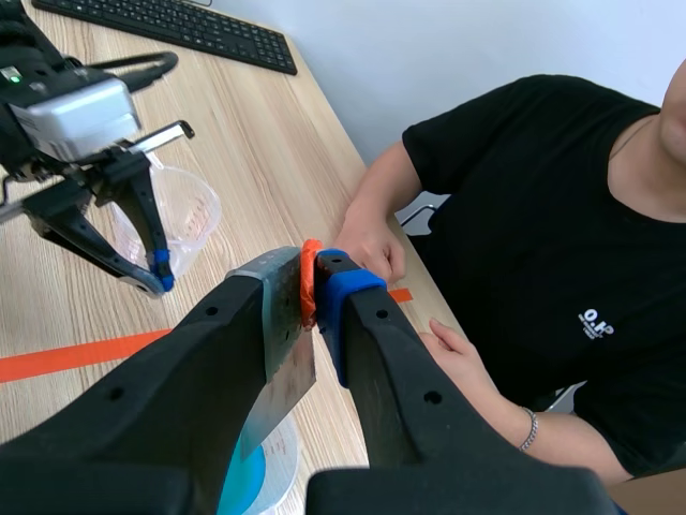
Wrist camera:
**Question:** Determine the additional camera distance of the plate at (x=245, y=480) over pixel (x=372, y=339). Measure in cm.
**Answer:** 25.4

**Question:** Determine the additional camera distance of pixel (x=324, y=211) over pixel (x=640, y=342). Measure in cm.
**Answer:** 12.3

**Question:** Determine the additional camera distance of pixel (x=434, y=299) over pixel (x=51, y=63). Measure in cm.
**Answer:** 37.6

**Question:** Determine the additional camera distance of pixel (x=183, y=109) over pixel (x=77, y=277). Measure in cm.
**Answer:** 20.9

